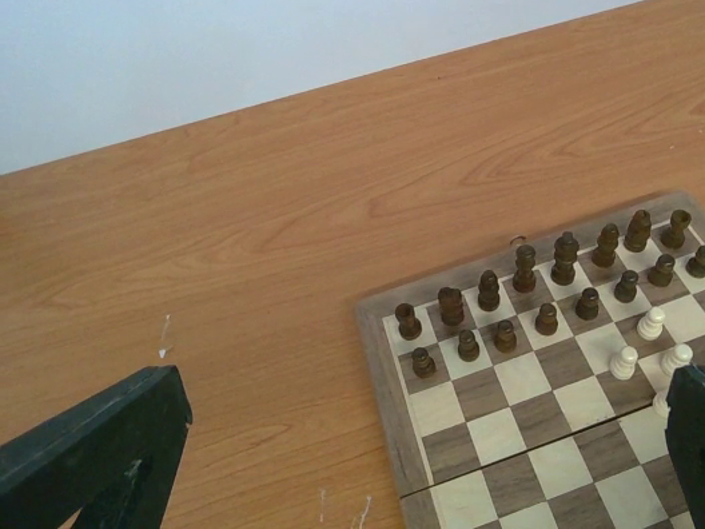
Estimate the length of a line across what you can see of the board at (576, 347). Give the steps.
True size ≈ 14.4 cm
Endpoints: (537, 238), (603, 421)
Size in pixels = √((603 - 537)² + (421 - 238)²) = 195 px
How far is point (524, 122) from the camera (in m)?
0.531
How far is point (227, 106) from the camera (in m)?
0.596
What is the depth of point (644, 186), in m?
0.464
